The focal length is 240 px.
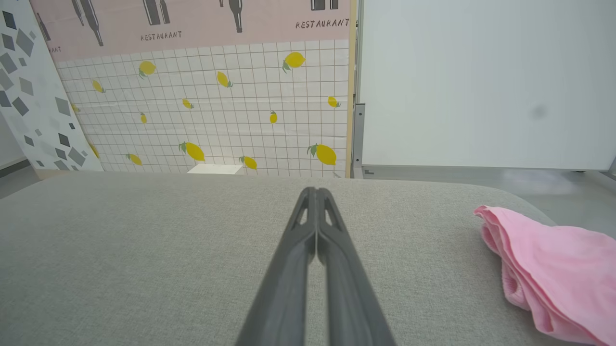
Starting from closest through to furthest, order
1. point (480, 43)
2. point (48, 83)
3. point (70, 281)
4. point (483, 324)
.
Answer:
point (483, 324) < point (70, 281) < point (480, 43) < point (48, 83)

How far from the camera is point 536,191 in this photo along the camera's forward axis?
3.371ft

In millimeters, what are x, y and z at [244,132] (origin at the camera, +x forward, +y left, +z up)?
(974, 264, 159)

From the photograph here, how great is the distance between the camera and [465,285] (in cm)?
24.2

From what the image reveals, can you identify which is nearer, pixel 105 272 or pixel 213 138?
pixel 105 272

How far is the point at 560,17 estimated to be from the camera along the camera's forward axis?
74.0 cm

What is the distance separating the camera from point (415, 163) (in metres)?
1.065

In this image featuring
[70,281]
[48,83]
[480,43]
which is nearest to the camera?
[70,281]

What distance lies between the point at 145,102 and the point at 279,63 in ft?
1.997

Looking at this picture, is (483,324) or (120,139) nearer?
(483,324)

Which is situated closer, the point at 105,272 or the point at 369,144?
the point at 105,272

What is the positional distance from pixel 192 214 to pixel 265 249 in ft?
0.484

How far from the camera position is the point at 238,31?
2.642ft

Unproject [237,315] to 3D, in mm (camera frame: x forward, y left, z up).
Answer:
(224, 68, -137)

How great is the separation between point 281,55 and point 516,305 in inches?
33.44

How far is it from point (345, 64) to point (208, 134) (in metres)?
0.621

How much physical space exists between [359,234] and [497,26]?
93.9 cm

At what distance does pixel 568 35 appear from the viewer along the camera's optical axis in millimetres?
759

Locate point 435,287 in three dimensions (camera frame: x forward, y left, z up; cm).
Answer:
(24.2, -13.0, -11.8)

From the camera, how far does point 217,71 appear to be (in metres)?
0.877

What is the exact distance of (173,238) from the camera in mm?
317

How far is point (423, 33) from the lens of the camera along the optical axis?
0.828 metres

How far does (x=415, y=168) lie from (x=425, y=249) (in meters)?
0.865
